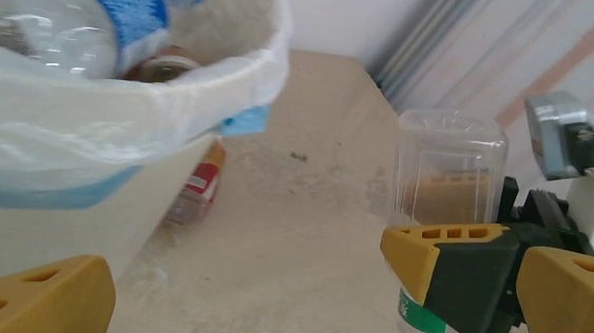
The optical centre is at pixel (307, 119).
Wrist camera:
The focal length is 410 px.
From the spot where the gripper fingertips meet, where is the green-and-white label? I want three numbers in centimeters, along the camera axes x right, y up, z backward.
(6.7, -8.6, -15.4)
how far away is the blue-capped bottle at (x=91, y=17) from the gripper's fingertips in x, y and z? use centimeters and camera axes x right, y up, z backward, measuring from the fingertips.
(-9.3, 7.8, -8.1)
